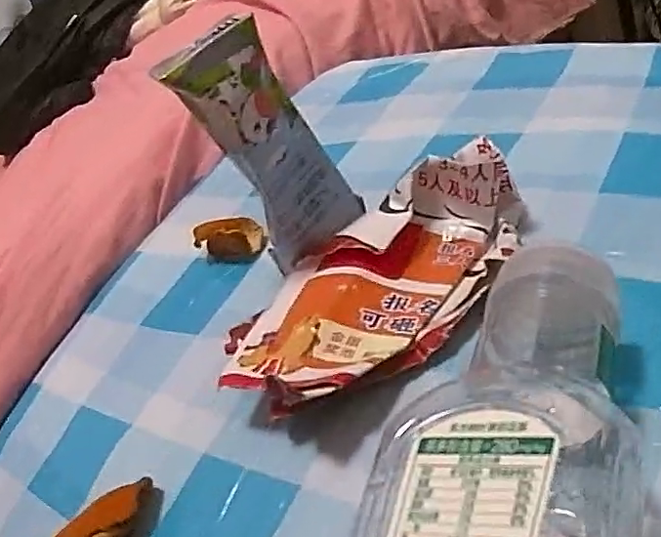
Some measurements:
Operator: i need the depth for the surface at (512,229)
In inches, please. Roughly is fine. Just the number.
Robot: 9
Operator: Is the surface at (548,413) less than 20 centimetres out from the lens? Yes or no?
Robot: yes
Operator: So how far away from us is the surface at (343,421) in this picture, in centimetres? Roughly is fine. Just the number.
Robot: 20
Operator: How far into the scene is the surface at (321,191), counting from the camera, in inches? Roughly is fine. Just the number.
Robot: 10
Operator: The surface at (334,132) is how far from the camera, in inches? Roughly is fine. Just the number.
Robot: 16
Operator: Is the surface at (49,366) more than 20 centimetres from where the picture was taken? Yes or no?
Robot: yes
